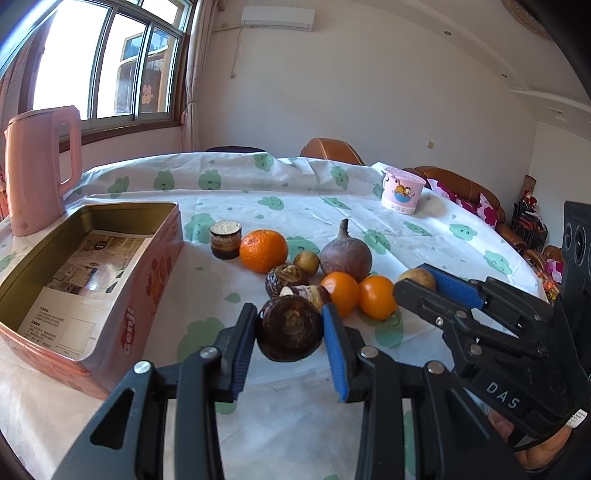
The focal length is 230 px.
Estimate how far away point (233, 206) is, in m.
0.341
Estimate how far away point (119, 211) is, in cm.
21.3
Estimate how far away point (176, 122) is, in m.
1.789
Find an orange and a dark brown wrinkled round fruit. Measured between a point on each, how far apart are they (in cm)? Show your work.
Orange: pixel (263, 249), depth ~ 20.2 cm
Dark brown wrinkled round fruit: pixel (290, 331), depth ~ 10.8 cm
Difference across the image ~ 4.8 cm
Depth difference = 20.2 - 10.8 = 9.4 cm
Total distance = sqrt(difference across the image**2 + depth difference**2) = sqrt(4.8**2 + 9.4**2) = 10.6 cm
